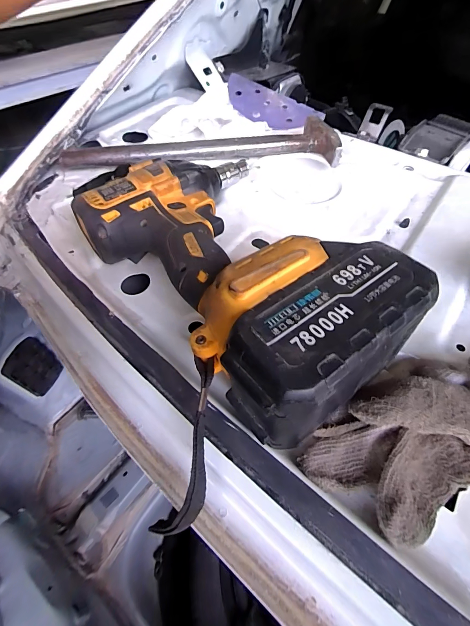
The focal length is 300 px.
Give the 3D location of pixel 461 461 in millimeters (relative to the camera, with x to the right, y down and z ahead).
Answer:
(118, 77, 157)

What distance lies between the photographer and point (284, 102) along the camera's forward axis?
423mm

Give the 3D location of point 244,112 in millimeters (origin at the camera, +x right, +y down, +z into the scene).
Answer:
(13, -278, 420)

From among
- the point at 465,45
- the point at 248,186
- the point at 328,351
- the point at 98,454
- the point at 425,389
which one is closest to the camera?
the point at 328,351

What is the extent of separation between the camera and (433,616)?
129 millimetres

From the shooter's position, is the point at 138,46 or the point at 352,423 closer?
the point at 352,423

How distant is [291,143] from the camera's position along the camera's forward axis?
13.33 inches

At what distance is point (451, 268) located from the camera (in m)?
0.250

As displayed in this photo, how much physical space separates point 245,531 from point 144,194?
24.0cm

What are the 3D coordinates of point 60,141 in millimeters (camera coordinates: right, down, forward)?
(-196, -192, 340)

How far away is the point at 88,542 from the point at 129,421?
0.591 meters

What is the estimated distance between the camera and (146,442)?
20.7cm

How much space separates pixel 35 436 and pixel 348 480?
71.6 cm

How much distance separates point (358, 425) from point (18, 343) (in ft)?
2.286

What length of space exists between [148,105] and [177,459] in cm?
45.8

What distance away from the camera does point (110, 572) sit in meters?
0.592

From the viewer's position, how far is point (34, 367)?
2.213ft

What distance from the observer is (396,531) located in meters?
0.140

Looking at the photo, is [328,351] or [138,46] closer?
[328,351]

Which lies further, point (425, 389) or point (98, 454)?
point (98, 454)

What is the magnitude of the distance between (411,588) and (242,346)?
12.9 cm

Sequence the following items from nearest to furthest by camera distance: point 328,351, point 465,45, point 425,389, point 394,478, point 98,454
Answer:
1. point 328,351
2. point 394,478
3. point 425,389
4. point 98,454
5. point 465,45

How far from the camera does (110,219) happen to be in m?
0.226
